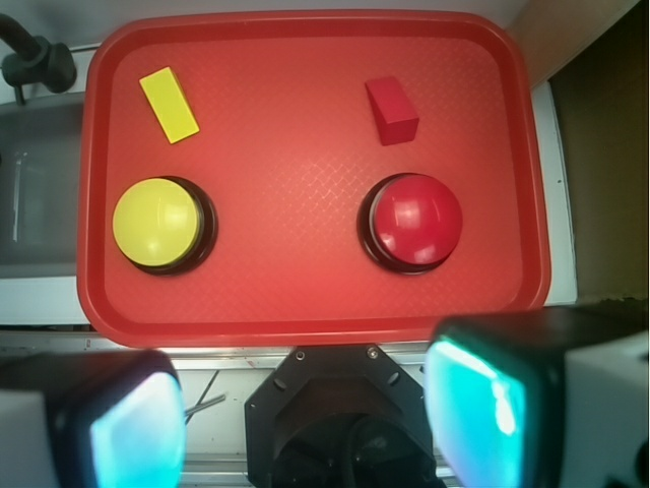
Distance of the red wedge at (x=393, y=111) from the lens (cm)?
28.8
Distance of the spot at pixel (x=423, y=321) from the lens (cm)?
28.8
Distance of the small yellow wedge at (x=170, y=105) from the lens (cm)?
29.1
